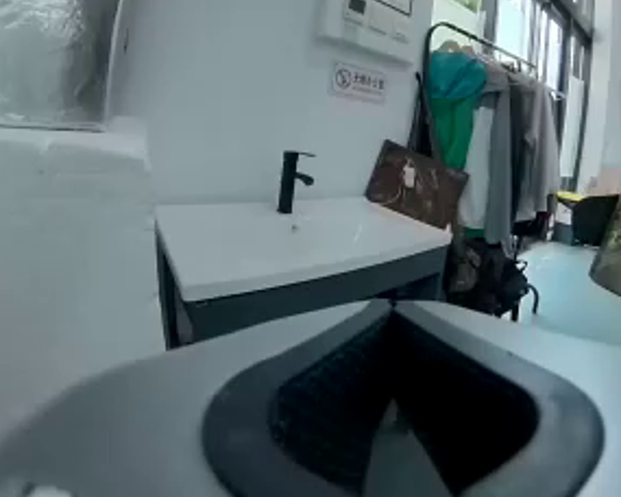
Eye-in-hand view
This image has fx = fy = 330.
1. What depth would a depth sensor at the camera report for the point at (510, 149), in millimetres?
1058
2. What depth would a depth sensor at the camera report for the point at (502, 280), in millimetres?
1412
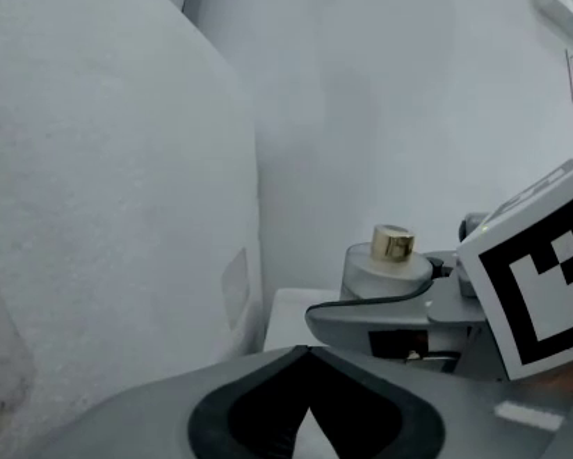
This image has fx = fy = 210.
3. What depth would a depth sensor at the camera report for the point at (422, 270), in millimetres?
127
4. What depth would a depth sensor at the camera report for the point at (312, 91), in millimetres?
205
